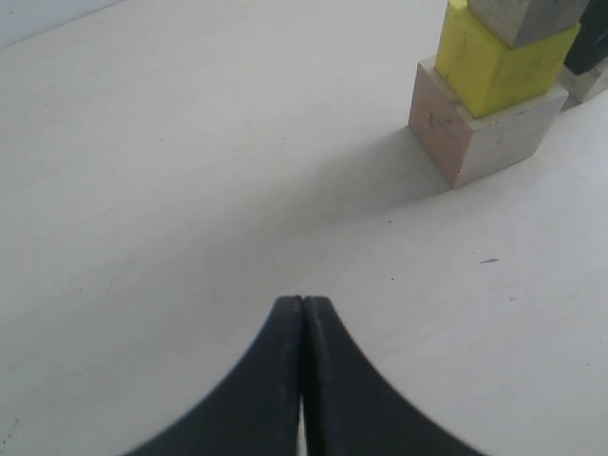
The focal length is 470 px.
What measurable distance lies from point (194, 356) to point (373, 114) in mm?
271

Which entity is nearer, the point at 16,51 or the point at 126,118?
the point at 126,118

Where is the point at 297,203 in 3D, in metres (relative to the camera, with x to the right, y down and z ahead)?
(-0.004, -0.003, 0.412)

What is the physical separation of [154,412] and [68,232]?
181mm

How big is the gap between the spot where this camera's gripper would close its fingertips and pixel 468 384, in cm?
25.5

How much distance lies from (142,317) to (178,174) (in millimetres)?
137

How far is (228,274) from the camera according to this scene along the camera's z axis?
0.387m

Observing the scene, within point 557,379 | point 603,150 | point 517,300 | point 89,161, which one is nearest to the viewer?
point 557,379

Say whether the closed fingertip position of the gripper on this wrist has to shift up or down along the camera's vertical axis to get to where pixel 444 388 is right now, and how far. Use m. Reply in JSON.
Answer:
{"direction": "down", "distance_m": 0.095}

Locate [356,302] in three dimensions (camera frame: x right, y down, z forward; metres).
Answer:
(0.043, 0.075, 0.364)

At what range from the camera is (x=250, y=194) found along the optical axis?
422mm

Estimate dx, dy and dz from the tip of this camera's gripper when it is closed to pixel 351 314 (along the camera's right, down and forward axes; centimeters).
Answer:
(3.7, 5.1, 24.0)

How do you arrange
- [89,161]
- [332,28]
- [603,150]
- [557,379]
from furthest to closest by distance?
1. [332,28]
2. [89,161]
3. [603,150]
4. [557,379]

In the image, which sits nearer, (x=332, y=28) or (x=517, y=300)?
(x=517, y=300)

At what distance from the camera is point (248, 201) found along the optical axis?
419 millimetres

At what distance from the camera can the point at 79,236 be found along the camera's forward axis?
0.419 metres

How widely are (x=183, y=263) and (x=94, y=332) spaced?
0.281 ft

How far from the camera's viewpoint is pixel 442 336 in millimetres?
346

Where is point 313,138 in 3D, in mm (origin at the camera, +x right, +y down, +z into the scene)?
(11, -65, 446)

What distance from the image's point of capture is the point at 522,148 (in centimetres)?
39.1

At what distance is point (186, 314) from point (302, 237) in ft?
0.368

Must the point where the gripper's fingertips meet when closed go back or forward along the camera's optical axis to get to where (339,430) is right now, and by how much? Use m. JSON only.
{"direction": "back", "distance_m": 0.056}

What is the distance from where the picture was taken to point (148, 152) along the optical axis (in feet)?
1.501

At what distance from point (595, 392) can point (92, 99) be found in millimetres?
516

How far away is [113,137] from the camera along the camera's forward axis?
1.547 feet

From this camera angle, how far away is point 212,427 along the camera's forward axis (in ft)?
0.210
